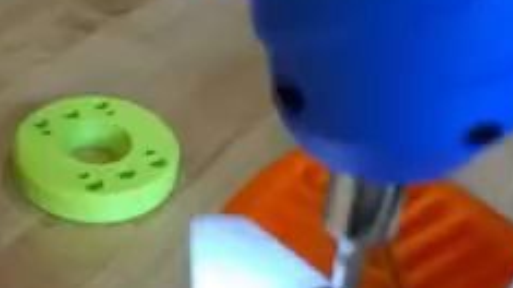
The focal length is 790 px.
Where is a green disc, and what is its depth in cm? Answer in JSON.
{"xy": [94, 142], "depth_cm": 43.4}
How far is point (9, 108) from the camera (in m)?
0.473
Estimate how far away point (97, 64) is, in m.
0.519
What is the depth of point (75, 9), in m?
0.575
